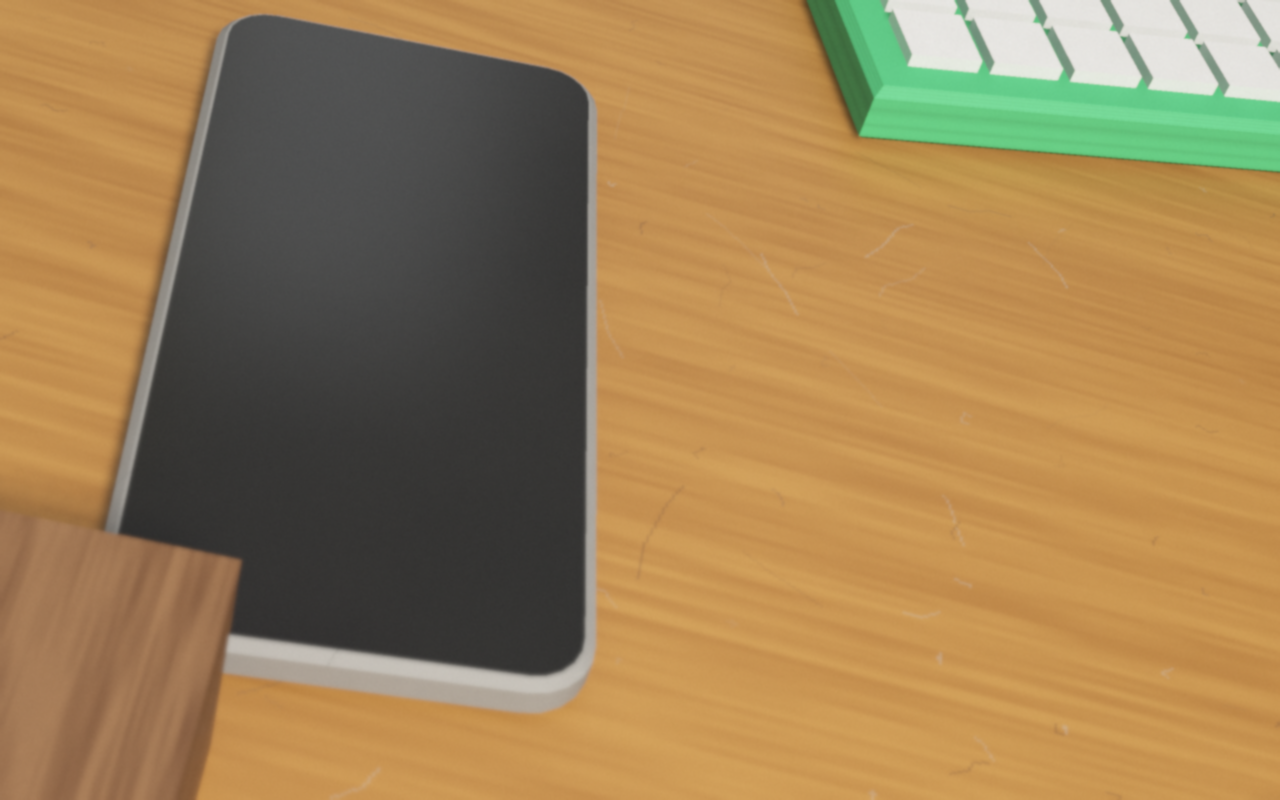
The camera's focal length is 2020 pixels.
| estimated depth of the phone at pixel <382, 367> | 0.333 m. |
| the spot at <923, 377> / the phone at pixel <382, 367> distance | 0.105 m. |
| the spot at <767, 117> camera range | 0.422 m. |
